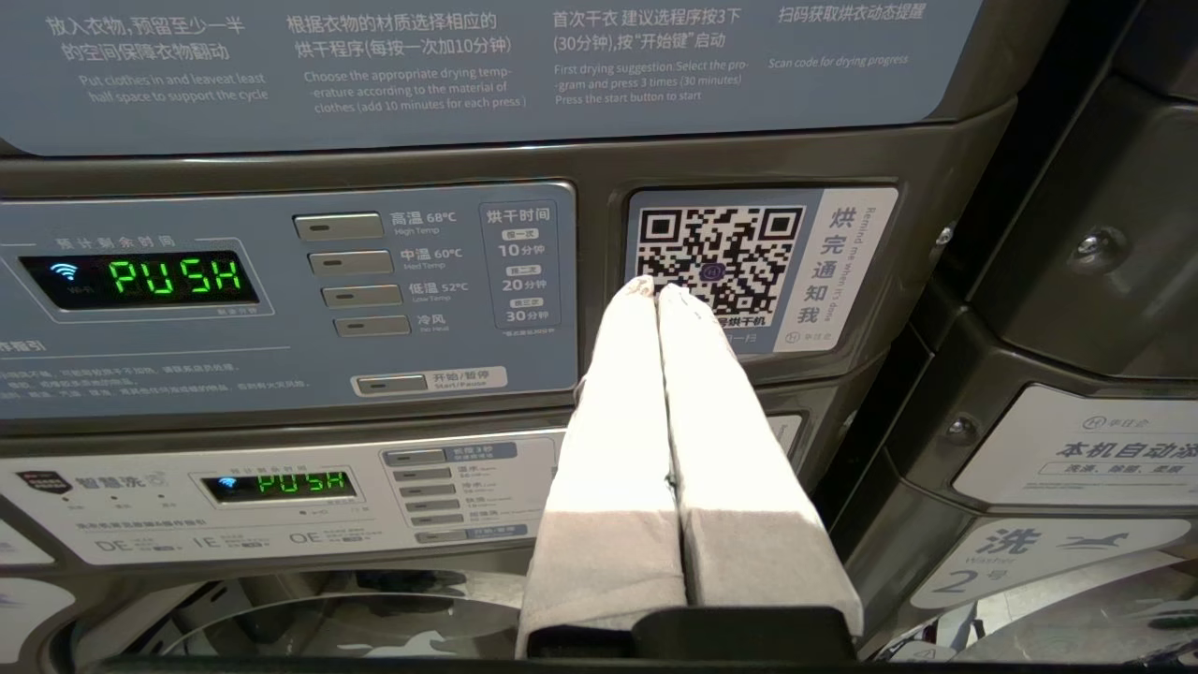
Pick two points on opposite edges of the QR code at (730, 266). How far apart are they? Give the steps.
Real size ≈ 5.9 cm
Opposite edges: (636, 266), (787, 266)
Size in the image = 787 - 636 = 151 px
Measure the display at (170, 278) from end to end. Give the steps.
Real size ≈ 6.9 cm
Opposite edges: (37, 283), (247, 276)
Size in the image = √((247 - 37)² + (283 - 276)²) = 210 px
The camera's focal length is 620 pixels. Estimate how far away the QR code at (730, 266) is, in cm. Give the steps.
Depth = focal length · real size / size in the image = 620 · 5.9 / 151 = 24.2 cm
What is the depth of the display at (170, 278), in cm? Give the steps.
Depth = focal length · real size / size in the image = 620 · 6.9 / 210 = 20.4 cm
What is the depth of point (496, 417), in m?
0.28
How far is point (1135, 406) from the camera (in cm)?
31.6
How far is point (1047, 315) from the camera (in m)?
0.29
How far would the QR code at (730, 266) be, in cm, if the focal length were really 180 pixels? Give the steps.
Depth = focal length · real size / size in the image = 180 · 5.9 / 151 = 7.0 cm
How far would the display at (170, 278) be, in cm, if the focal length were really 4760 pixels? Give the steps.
Depth = focal length · real size / size in the image = 4760 · 6.9 / 210 = 156.4 cm
